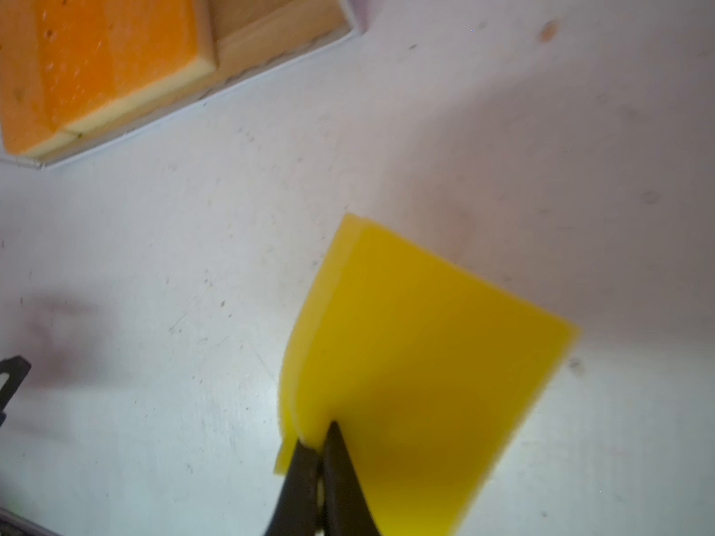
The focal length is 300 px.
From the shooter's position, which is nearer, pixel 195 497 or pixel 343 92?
pixel 343 92

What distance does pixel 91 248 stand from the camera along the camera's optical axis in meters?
0.232

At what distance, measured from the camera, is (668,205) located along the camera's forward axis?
0.449 feet

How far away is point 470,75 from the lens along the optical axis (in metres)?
0.150

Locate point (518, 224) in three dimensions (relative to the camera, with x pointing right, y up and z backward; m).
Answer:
(0.072, 0.018, -0.150)

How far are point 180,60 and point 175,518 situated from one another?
12.31 inches

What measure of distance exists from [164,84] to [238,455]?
235 millimetres

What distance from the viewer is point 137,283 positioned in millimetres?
219

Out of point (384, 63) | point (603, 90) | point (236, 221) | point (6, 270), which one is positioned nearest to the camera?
point (603, 90)

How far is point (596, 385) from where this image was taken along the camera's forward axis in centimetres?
14.7

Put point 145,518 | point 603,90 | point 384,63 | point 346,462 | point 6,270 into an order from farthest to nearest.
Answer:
1. point 6,270
2. point 145,518
3. point 384,63
4. point 603,90
5. point 346,462

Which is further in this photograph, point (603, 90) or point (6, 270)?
point (6, 270)

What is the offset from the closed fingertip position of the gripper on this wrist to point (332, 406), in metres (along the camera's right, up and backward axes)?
(0.007, 0.012, 0.004)

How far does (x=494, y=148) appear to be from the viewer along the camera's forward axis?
0.492ft

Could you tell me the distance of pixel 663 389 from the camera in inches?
5.57

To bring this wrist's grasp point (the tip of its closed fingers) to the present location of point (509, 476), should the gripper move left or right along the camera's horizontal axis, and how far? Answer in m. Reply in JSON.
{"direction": "right", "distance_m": 0.087}

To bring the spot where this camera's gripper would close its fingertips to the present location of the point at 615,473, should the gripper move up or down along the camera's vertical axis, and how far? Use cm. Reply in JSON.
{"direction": "down", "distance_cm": 3.3}

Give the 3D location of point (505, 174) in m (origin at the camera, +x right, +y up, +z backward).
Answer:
(0.066, 0.040, -0.150)

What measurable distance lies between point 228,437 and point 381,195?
0.613 ft

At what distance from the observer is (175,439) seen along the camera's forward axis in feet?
0.717

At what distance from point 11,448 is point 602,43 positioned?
23.38 inches

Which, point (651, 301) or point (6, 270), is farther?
point (6, 270)

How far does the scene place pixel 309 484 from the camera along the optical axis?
0.067 metres

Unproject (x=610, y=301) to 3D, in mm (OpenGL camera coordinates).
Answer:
(105, -13, -144)

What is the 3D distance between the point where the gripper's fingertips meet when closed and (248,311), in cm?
11.7

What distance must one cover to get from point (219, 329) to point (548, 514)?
7.95 inches

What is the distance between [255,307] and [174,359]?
87 millimetres
